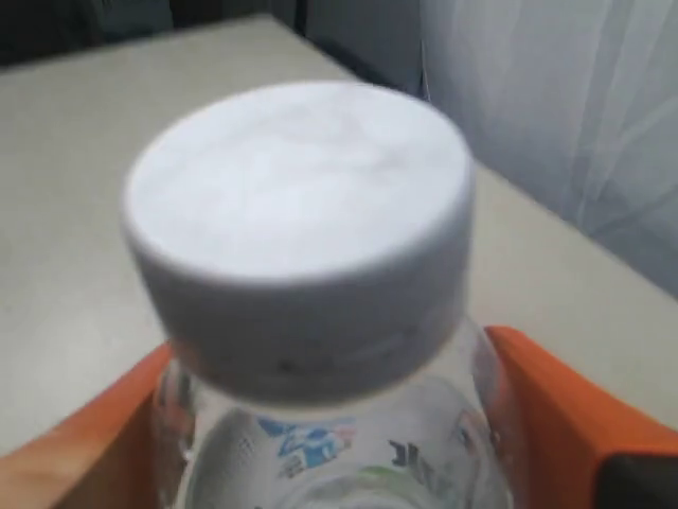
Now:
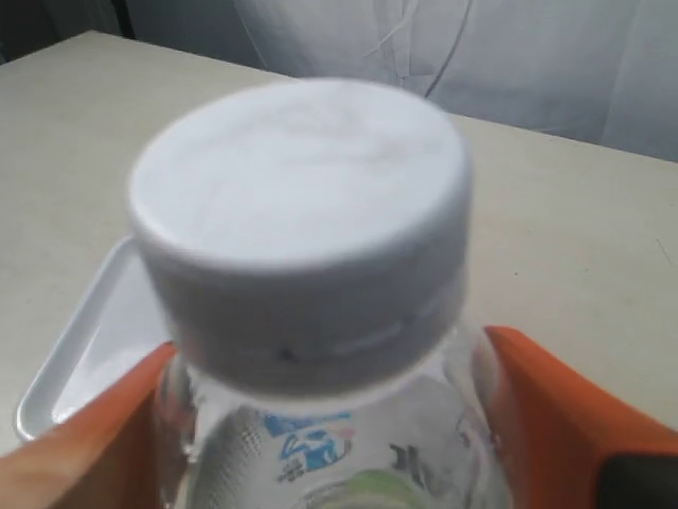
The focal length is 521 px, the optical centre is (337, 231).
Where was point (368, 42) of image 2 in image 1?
[567, 152]
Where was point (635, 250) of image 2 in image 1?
out of view
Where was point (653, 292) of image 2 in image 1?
out of view
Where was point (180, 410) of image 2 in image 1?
moved
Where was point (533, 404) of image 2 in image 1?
on the gripper
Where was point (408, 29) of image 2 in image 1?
[624, 160]
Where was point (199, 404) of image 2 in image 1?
moved
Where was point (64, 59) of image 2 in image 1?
[245, 66]
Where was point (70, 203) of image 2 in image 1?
hidden
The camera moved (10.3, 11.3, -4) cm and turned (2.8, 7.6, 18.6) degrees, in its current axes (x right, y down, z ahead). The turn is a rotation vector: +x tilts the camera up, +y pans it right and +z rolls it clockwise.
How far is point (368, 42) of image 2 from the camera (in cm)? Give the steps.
Same point in image 1: (567, 152)
Lens distortion: small
With the camera's turn undone = (567, 152) rotated by (-2.8, -7.6, -18.6) degrees = (457, 126)
Parallax in x = 457 - 368 = 89 px
Pixels from centre = 457 - 337 = 120 px
Depth = (focal length · move right - pixels from centre · move ahead) / parallax = (521 · 10.3 - 120 · (-4)) / 89 = (5366.3 - (-480)) / 89 = 5846.3 / 89 = 65.7 cm
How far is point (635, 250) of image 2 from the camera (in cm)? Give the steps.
Same point in image 1: out of view, so can't triangulate
Estimated depth ≈ 41.5 cm
